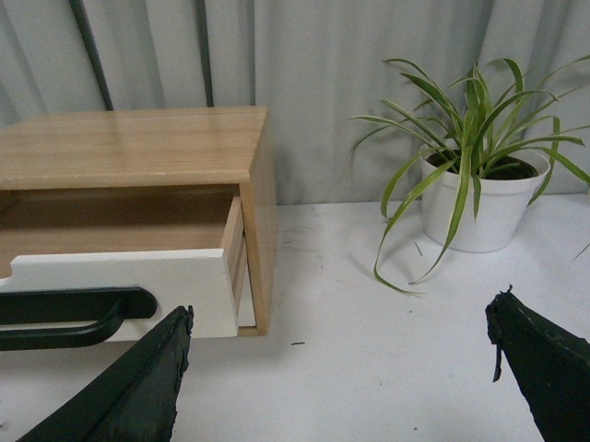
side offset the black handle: 16.3 cm to the left.
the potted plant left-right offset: 21.8 cm to the right.
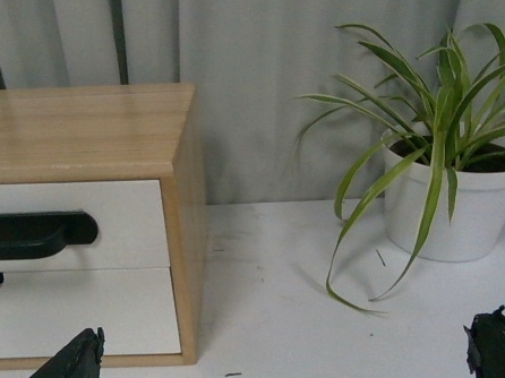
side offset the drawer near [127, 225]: 8.7 cm to the left.
